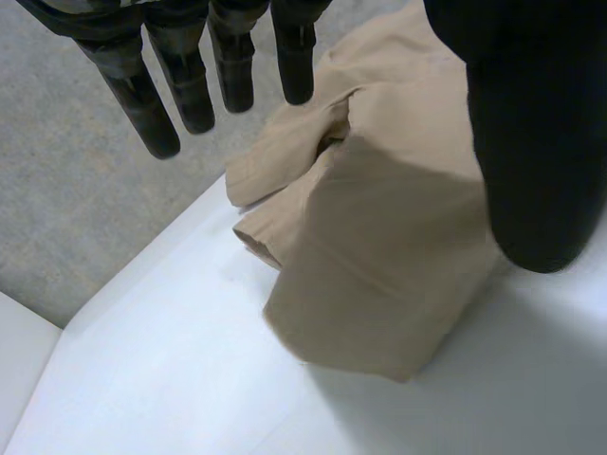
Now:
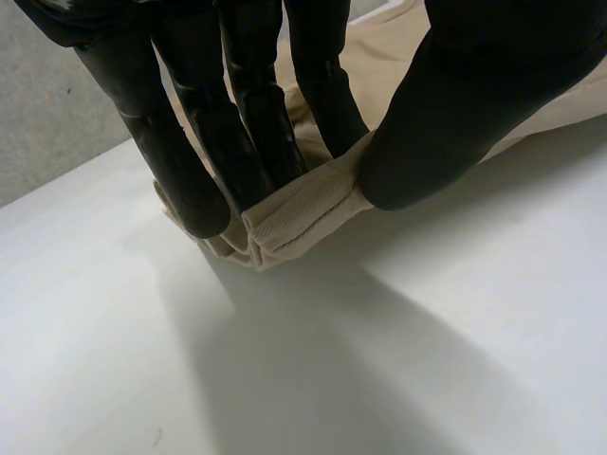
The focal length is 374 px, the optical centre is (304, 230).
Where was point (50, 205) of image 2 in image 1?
[172, 247]
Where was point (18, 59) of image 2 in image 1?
[128, 127]
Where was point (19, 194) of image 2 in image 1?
[148, 241]
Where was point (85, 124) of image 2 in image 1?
[187, 168]
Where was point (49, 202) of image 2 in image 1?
[171, 244]
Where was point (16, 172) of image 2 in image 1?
[143, 223]
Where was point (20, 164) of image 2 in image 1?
[144, 215]
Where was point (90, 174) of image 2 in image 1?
[199, 213]
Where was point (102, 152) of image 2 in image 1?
[206, 189]
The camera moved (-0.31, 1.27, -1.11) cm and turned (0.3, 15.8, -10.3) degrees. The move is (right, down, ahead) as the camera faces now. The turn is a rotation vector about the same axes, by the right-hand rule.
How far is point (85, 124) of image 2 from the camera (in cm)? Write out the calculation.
Same point in image 1: (187, 168)
Lens distortion: small
Corrected for the turn = (187, 168) rotated by (-0.3, -15.8, 10.3) degrees = (76, 129)
Disparity in x = 76 - 85 = -9 px, too small to triangulate
Depth by eye ≈ 58.0 cm
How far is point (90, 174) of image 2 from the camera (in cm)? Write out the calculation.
Same point in image 1: (199, 213)
Lens distortion: small
Corrected for the turn = (199, 213) rotated by (-0.3, -15.8, 10.3) degrees = (81, 182)
Disparity in x = 81 - 90 = -9 px, too small to triangulate
Depth by eye ≈ 52.1 cm
